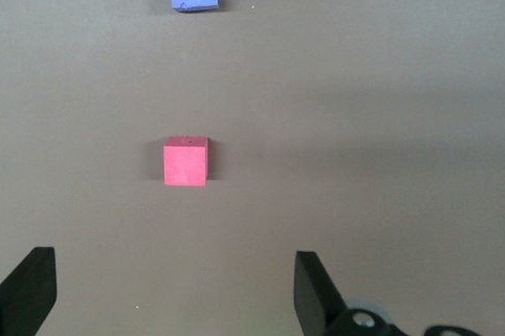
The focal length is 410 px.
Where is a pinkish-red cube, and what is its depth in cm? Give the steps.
Position in the image: (184, 153)
Opposite edges: (163, 161), (206, 161)
Size in the image = 206 - 163 = 43 px
Real size ~ 6.2 cm
Depth = focal length * real size / size in the image = 410 * 6.2 / 43 = 59.1 cm
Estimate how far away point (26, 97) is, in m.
0.64
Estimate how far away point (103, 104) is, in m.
0.63
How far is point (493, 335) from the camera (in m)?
0.66
